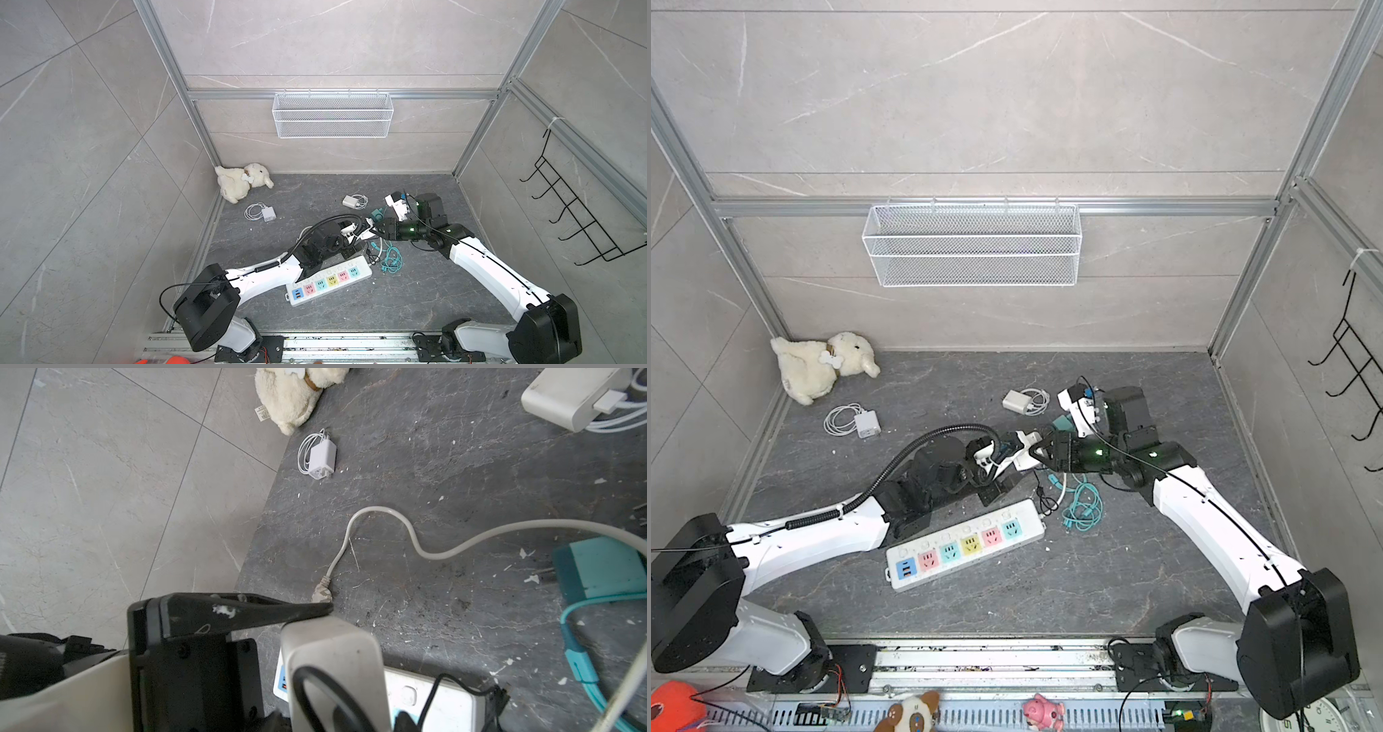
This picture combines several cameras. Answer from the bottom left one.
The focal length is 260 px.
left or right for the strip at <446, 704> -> Right.
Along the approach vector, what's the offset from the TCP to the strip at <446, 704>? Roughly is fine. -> 10 cm.
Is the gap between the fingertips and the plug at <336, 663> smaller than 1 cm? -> Nope.
